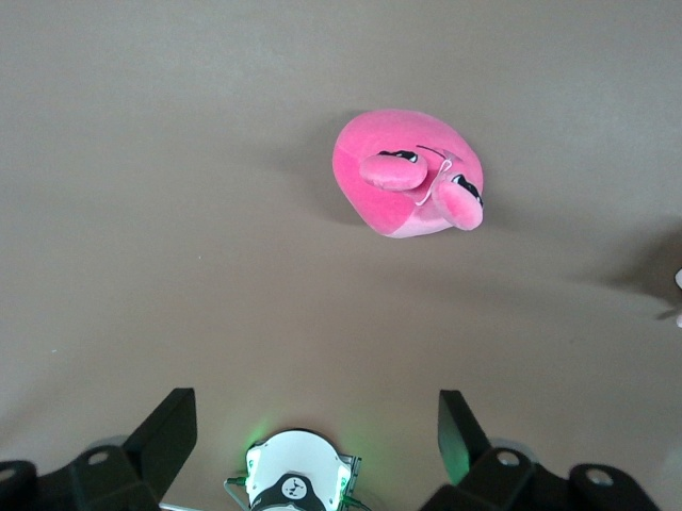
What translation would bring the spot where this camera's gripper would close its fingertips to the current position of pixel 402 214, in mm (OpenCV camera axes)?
(70, -109, 262)

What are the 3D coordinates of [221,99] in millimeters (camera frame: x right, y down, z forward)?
(-162, -211, 541)

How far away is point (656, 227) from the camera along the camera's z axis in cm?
55.4

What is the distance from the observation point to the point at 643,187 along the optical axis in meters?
0.54

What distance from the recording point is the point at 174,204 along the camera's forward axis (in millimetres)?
590

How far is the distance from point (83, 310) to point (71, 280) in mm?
52

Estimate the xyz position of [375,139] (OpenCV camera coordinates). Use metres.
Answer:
(0.033, -0.125, 0.431)

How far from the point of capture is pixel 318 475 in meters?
0.68

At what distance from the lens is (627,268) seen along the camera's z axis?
1.886 ft

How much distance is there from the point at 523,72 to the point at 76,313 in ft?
2.43

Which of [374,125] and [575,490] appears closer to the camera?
[575,490]

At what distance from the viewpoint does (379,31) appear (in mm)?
503

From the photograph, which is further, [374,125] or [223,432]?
[223,432]

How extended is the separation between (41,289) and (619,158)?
0.86 meters

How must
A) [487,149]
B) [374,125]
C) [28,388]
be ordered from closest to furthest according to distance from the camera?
[374,125] < [487,149] < [28,388]

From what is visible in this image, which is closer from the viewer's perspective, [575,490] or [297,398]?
[575,490]

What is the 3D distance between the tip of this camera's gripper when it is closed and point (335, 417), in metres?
0.56

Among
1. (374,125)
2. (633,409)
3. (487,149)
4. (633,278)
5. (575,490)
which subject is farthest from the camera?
(633,409)

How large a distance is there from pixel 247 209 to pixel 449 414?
49.8 centimetres

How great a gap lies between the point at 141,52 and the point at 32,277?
389 mm

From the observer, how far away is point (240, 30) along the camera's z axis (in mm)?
513

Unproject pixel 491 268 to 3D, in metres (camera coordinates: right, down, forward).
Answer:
(0.211, 0.013, 0.588)

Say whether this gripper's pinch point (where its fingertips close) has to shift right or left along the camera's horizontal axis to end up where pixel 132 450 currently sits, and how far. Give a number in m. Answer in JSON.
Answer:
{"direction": "left", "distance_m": 0.049}

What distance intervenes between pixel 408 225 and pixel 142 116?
1.291 feet

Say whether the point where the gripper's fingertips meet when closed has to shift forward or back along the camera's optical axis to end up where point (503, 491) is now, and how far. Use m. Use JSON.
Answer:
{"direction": "back", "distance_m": 0.071}

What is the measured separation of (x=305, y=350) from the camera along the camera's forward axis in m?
0.65

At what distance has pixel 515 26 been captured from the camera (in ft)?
1.61
